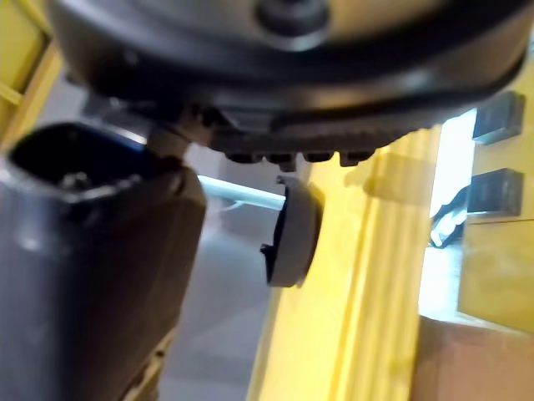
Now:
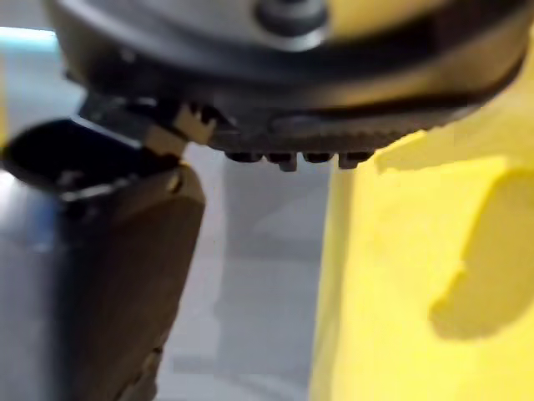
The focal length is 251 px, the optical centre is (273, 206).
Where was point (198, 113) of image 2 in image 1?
on the gripper
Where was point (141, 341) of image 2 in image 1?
on the gripper
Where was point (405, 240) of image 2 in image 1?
[270, 384]
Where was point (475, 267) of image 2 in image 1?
out of view
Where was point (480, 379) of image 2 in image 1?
out of view
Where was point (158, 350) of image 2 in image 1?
on the gripper
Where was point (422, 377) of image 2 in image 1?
out of view
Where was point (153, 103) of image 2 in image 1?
on the gripper
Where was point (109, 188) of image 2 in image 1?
on the gripper
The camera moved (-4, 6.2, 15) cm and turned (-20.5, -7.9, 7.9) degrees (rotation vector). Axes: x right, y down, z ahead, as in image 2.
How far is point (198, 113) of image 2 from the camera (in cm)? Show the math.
Same point in image 1: it moves with the camera, so can't triangulate
Depth ≈ 5.8 cm
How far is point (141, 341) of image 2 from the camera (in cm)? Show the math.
Same point in image 1: it moves with the camera, so can't triangulate
Depth ≈ 6.2 cm
